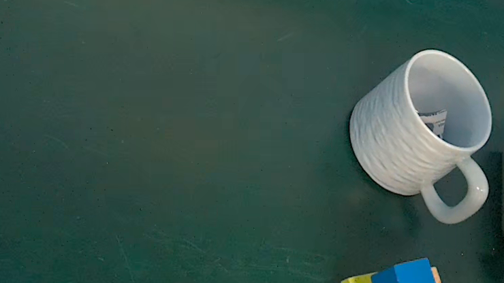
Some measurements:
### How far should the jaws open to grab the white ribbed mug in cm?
Roughly 11.6 centimeters

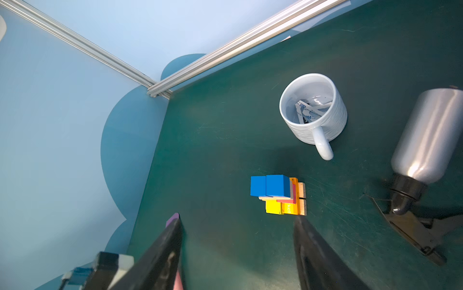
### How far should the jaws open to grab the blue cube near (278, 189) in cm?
Roughly 3.6 centimeters

